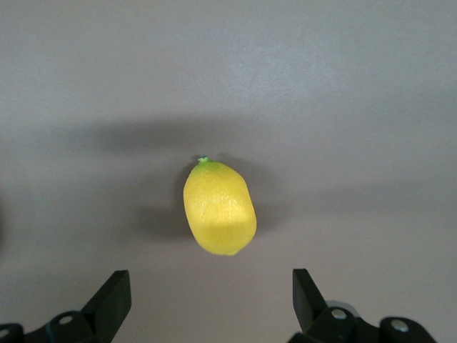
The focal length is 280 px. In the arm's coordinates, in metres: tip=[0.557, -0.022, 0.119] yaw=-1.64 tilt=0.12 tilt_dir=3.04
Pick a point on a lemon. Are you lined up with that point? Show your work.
Lemon: at (220, 209)
Going straight down, the gripper lands at: (216, 228)
Error right in the image ≈ 0.003 m
Error up in the image ≈ 0.015 m
Image right, in the arm's axes = (cos(yaw), sin(yaw)) = (cos(-1.64), sin(-1.64)) = (-0.069, -0.998)
Image up, in the arm's axes = (-sin(yaw), cos(yaw)) = (0.998, -0.069)
Move = error right × image right + error up × image up = 0.003 × (-0.069, -0.998) + 0.015 × (0.998, -0.069) = (0.015, -0.004) m
Goal = tip + move = (0.557, -0.022) + (0.015, -0.004) = (0.572, -0.026) m
Length of the move = √(0.015² + (-0.004)²) = 0.016 m
Lined up (within 0.02 m)? 0.016 < 0.02, so yes
